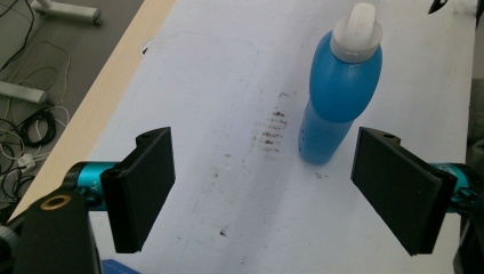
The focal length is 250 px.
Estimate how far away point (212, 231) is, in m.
0.32
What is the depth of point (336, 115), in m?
0.20
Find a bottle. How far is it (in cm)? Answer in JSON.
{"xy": [347, 61], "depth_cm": 17.6}
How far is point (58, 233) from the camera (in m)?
0.05
